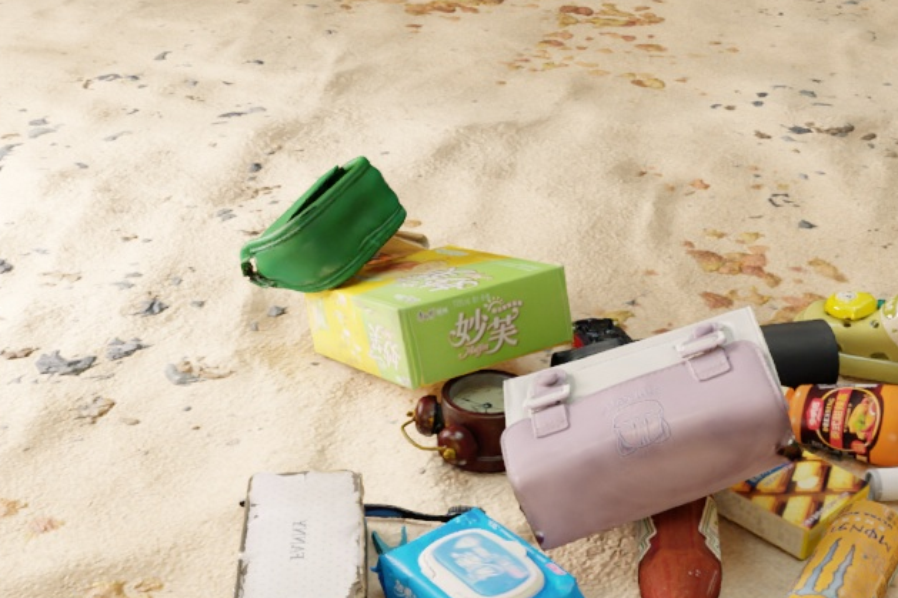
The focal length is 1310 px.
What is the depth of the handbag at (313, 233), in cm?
114.5
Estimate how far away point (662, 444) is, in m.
0.888
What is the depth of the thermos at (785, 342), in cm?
111.4
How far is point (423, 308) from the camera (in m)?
1.096
